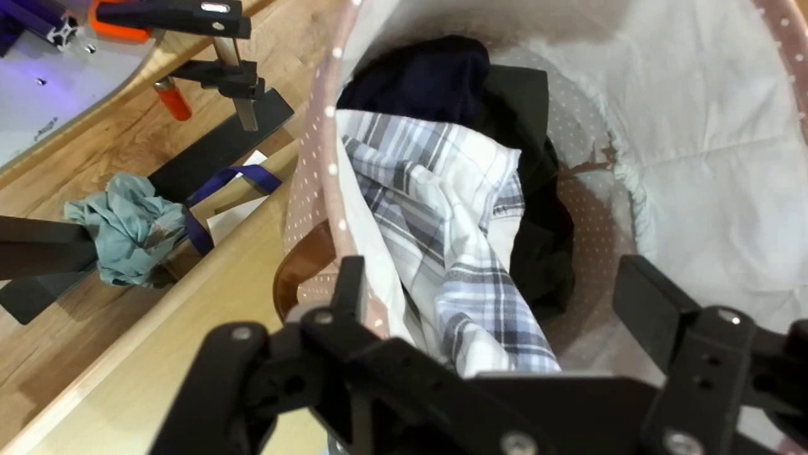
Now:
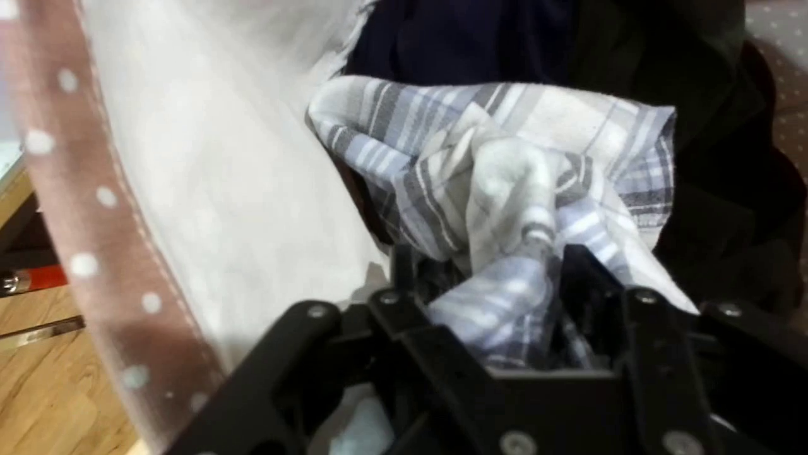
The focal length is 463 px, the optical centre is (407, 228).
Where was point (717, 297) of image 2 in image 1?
[534, 284]
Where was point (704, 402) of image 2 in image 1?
on the gripper
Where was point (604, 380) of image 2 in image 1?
on the gripper
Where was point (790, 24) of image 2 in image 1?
[568, 129]
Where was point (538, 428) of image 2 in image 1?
on the gripper
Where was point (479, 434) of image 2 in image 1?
on the gripper
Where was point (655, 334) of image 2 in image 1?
on the gripper
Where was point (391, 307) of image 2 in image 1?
on the gripper
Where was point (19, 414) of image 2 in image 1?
out of view
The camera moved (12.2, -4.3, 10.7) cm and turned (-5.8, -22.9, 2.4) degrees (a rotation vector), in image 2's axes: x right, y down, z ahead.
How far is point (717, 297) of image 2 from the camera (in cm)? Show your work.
Match in image 1: (534, 284)
Lens distortion: small
With the camera's turn undone = (534, 284) rotated by (5.8, 22.9, -2.4) degrees = (772, 232)
Shift in y = 232 - 297 = -65 px
Pixels from centre = 232 - 228 = 4 px
Depth = (focal length * move down - pixels from centre * move ahead) / shift = (463 * (-4.3) - 4 * 10.7) / (-65) = (-1990.9 - 42.8) / (-65) = -2033.7 / (-65) = 31.3 cm
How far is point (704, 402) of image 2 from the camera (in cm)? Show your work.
Match in image 1: it moves with the camera, so can't triangulate
Depth: about 7.8 cm
